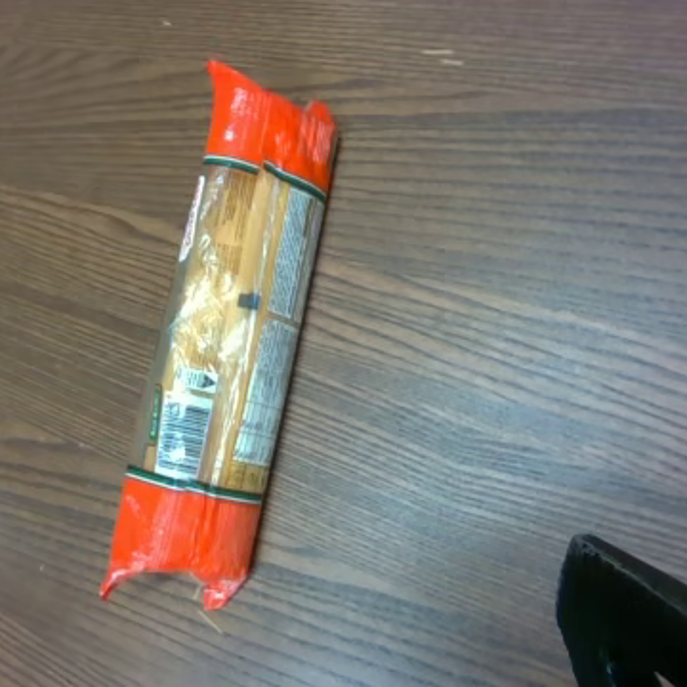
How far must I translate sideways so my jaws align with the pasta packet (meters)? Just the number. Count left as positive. +0.016
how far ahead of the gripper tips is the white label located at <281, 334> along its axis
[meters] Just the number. 0.253
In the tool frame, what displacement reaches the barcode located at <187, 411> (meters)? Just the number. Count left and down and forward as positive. [+0.037, +0.100, +0.212]
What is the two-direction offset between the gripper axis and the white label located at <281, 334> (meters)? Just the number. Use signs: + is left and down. [-0.013, +0.073]
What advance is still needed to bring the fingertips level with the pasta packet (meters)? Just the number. 0.238
